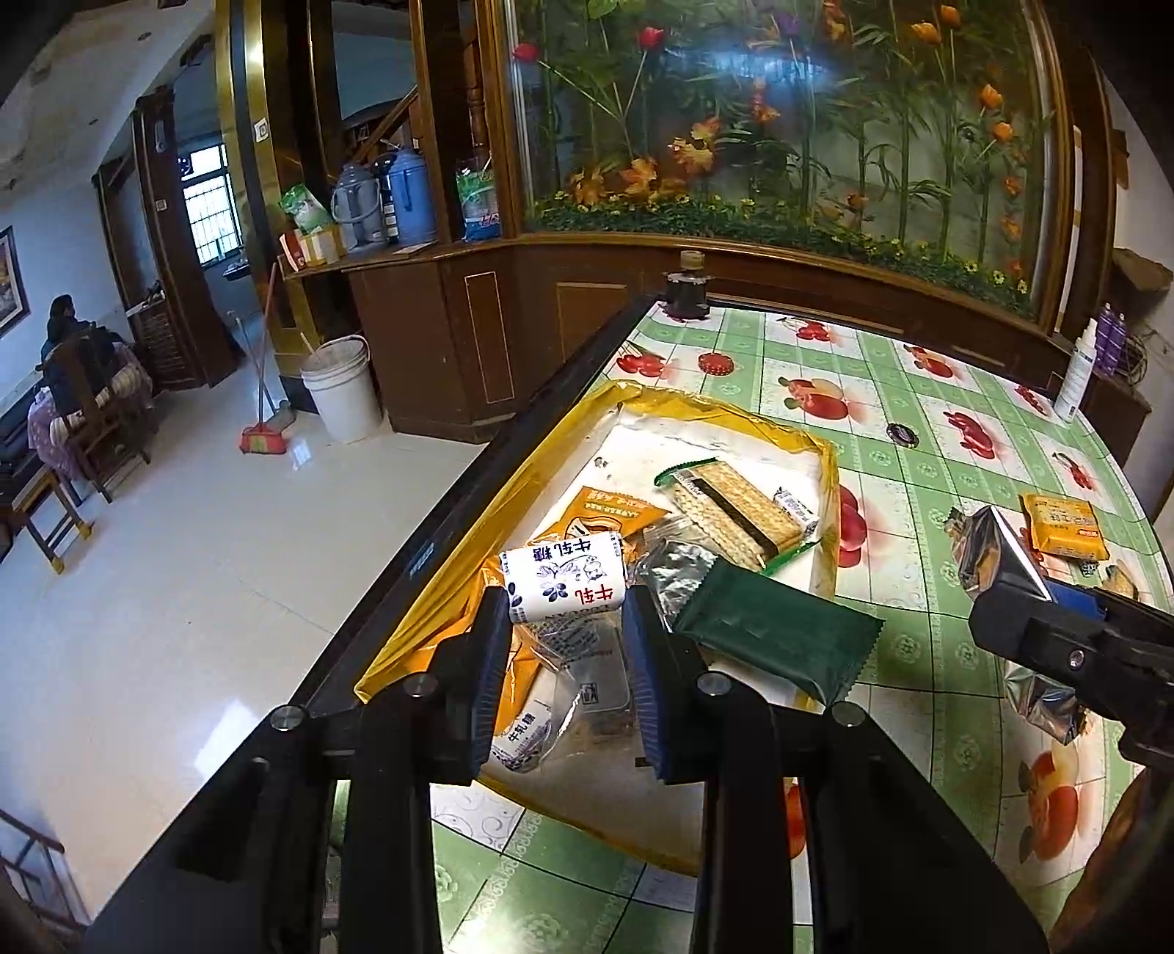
Question: If I push the dark green pouch from its right side, will it move away from the centre or toward the centre of the photo?
Answer: toward the centre

Question: Pulling the dark green pouch to centre it in the picture: is the trailing edge its right or left side?
Answer: right

Question: When adding a border on one side to centre the yellow tray near (828,470), which side gets the border, right or left?
Answer: right

Question: If the camera swivels sideways, in which direction, left or right, is the yellow tray near (828,470) lost before it is ever centred?
Answer: left

Question: Does the dark green pouch fail to be nearer the lens than the cracker pack?
Answer: no

